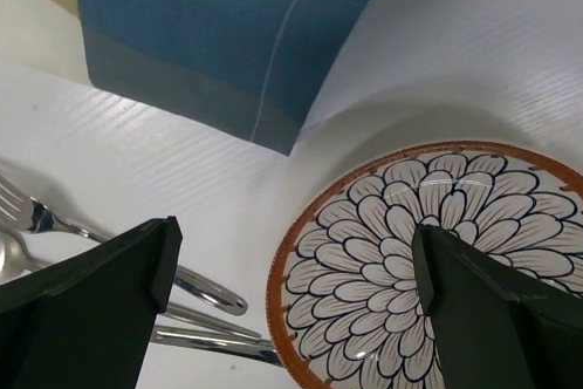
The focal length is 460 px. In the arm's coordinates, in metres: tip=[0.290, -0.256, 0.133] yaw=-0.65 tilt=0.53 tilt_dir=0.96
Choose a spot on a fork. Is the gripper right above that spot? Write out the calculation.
Fork: pixel (21, 211)
Spot straight below the gripper: (306, 138)
Error right in the picture ≈ -0.177 m
Error up in the picture ≈ -0.049 m
Picture right, in the arm's axes = (cos(yaw), sin(yaw)) = (cos(-0.65), sin(-0.65)) = (0.796, -0.605)
Picture up, in the arm's axes = (-sin(yaw), cos(yaw)) = (0.605, 0.796)
Move = error right × picture right + error up × picture up = -0.177 × (0.796, -0.605) + (-0.049) × (0.605, 0.796) = (-0.171, 0.068) m
Target = tip + move = (0.290, -0.256) + (-0.171, 0.068) = (0.119, -0.188) m
Distance to move = √((-0.171)² + 0.068²) = 0.184 m
Lined up (within 0.02 m)? 0.184 ≥ 0.02, so no
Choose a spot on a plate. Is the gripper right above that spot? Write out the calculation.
Plate: pixel (351, 334)
Spot straight below the gripper: (306, 138)
Error right in the picture ≈ 0.031 m
Error up in the picture ≈ -0.131 m
Picture right, in the arm's axes = (cos(yaw), sin(yaw)) = (cos(-0.65), sin(-0.65)) = (0.796, -0.605)
Picture up, in the arm's axes = (-sin(yaw), cos(yaw)) = (0.605, 0.796)
Move = error right × picture right + error up × picture up = 0.031 × (0.796, -0.605) + (-0.131) × (0.605, 0.796) = (-0.055, -0.123) m
Target = tip + move = (0.290, -0.256) + (-0.055, -0.123) = (0.235, -0.379) m
Distance to move = √((-0.055)² + (-0.123)²) = 0.135 m
Lined up (within 0.02 m)? 0.135 ≥ 0.02, so no
